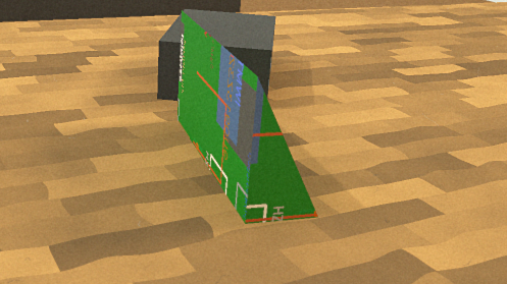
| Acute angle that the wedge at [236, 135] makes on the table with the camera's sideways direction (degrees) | 71 |
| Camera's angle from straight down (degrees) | 68 |
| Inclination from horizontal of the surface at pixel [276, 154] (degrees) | 90 |
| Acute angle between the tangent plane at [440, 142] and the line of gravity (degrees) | 90 |
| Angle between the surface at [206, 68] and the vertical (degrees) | 0 |
